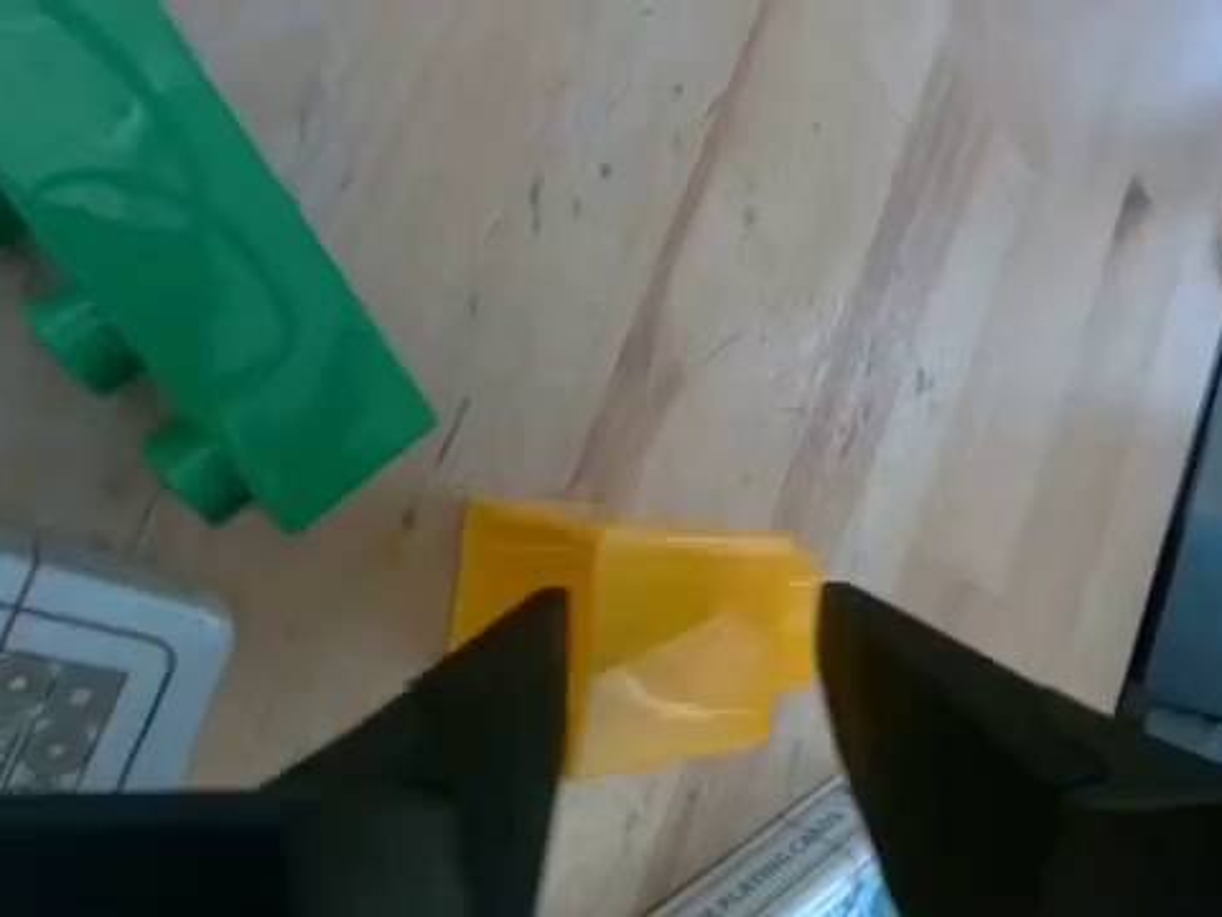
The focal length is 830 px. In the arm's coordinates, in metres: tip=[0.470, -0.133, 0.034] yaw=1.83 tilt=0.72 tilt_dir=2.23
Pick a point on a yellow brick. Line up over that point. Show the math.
Yellow brick: pixel (637, 635)
Spot straight below the gripper: (688, 611)
Gap right in the image ≈ -0.010 m
Gap up in the image ≈ 0.000 m
Image right, in the arm's axes = (cos(yaw), sin(yaw)) = (cos(1.83), sin(1.83)) = (-0.256, 0.967)
Image up, in the arm's axes = (-sin(yaw), cos(yaw)) = (-0.967, -0.256)
Move = gap right * image right + gap up * image up = -0.010 * (-0.256, 0.967) + 0.000 * (-0.967, -0.256) = (0.003, -0.010) m
Target = tip + move = (0.470, -0.133) + (0.003, -0.010) = (0.473, -0.143) m
Length of the move = sqrt(0.003^2 + (-0.010)^2) = 0.010 m
Lined up already (within 0.02 m)? 0.010 < 0.02, so yes
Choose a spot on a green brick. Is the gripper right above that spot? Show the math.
Green brick: pixel (136, 243)
Spot straight below the gripper: (688, 611)
Gap right in the image ≈ -0.062 m
Gap up in the image ≈ 0.041 m
Image right, in the arm's axes = (cos(yaw), sin(yaw)) = (cos(1.83), sin(1.83)) = (-0.256, 0.967)
Image up, in the arm's axes = (-sin(yaw), cos(yaw)) = (-0.967, -0.256)
Move = gap right * image right + gap up * image up = -0.062 * (-0.256, 0.967) + 0.041 * (-0.967, -0.256) = (-0.024, -0.070) m
Target = tip + move = (0.470, -0.133) + (-0.024, -0.070) = (0.446, -0.203) m
Length of the move = sqrt((-0.024)^2 + (-0.070)^2) = 0.074 m
Lined up (within 0.02 m)? 0.074 >= 0.02, so no
